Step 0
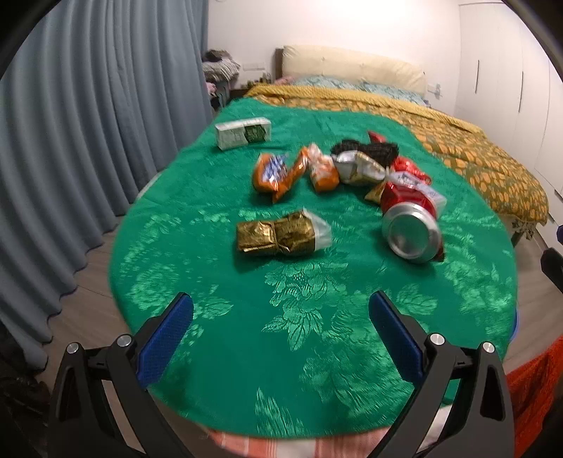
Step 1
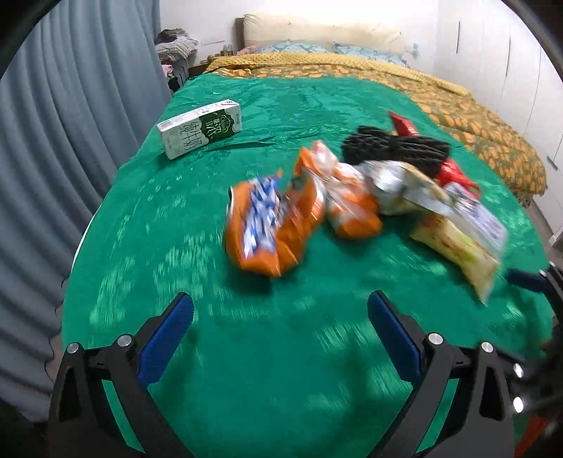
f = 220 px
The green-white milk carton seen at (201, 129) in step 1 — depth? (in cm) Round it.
26 cm
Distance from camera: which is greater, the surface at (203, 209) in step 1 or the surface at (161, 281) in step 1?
the surface at (203, 209) in step 1
